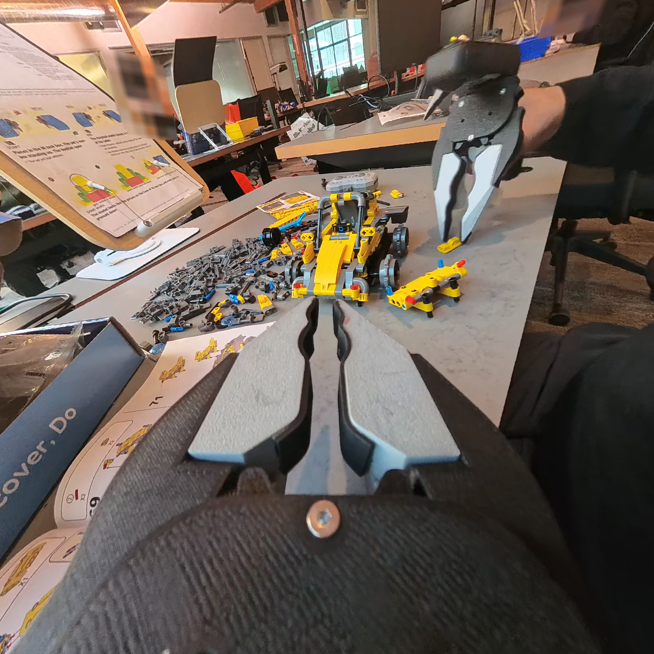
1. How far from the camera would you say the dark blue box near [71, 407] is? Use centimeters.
21.8 cm.
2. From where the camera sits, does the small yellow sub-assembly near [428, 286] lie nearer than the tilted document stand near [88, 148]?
Yes.
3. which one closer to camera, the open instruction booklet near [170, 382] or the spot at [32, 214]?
The open instruction booklet near [170, 382].
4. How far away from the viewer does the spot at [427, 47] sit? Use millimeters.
1217 mm.
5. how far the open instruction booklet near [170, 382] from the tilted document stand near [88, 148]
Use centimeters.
46.1 cm.
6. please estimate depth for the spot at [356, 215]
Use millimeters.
318 mm.
